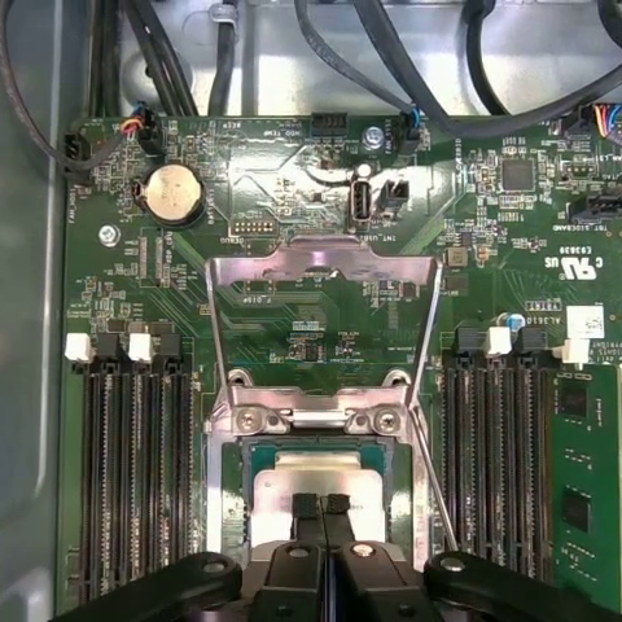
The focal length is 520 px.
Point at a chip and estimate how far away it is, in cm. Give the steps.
Pixel: (518, 171)
Edge pixels: (502, 175), (534, 175)
Span in the image = 534 - 502 = 32 px
Actual span ~ 1.2 cm
Depth = focal length * actual span / span in the image = 520 * 1.2 / 32 = 19.5 cm
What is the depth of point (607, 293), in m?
0.18
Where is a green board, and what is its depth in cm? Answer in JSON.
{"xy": [490, 204], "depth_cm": 18.3}
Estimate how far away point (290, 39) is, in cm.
20.2
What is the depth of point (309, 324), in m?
0.18
